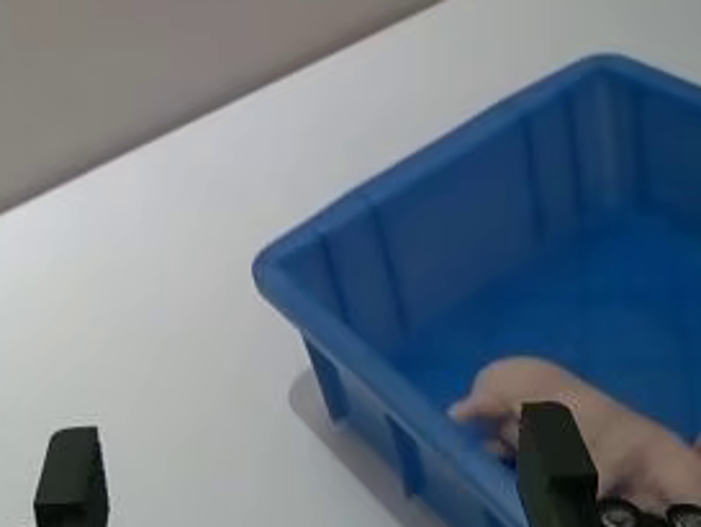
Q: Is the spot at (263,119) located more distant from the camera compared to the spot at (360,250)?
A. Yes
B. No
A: A
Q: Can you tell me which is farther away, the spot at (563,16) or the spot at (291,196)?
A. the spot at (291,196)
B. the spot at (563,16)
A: B
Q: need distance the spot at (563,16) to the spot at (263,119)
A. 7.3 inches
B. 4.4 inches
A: A
